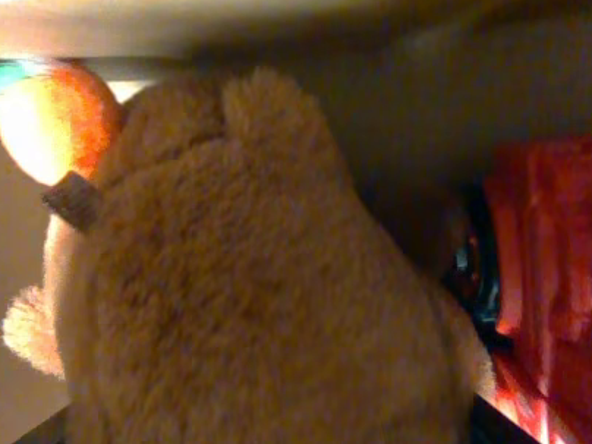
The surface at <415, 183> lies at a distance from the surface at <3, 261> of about 5.3 in.
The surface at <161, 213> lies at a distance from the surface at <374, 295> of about 1.4 in.
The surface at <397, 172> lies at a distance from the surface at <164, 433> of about 3.6 in.
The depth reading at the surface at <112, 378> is 2.5 in.
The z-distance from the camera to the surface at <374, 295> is 2.9 in.
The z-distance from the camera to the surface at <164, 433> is 2.4 in.
